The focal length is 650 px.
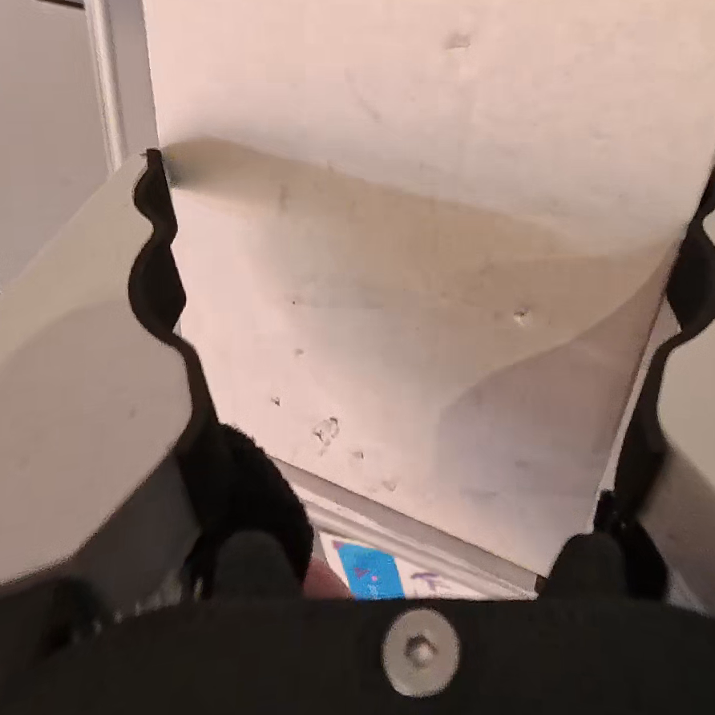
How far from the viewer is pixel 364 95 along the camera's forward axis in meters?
0.106

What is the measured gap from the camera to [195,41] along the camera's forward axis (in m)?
0.112

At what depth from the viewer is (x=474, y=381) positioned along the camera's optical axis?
0.137 metres

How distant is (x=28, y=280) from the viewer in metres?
0.097

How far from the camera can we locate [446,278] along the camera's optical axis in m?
0.123

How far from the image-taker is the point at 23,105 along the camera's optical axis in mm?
308

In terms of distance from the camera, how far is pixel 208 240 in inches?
5.63

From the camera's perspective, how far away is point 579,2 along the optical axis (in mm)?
82

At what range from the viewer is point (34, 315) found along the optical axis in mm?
91

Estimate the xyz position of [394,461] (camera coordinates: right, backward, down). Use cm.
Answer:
(1.0, -16.2, 2.2)

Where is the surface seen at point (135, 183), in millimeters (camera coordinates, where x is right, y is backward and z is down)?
(-38, -113, -31)
